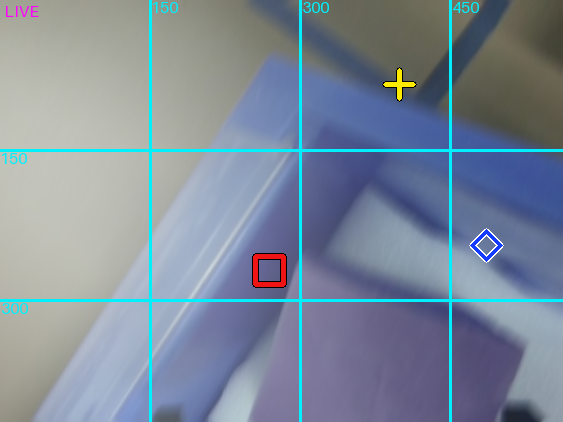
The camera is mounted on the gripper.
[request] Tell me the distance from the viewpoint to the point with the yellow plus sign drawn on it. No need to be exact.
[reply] approximately 217 mm
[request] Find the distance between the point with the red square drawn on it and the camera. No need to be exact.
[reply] approximately 168 mm
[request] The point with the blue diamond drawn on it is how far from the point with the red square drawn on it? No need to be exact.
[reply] approximately 68 mm
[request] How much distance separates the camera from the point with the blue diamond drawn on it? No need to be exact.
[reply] approximately 157 mm
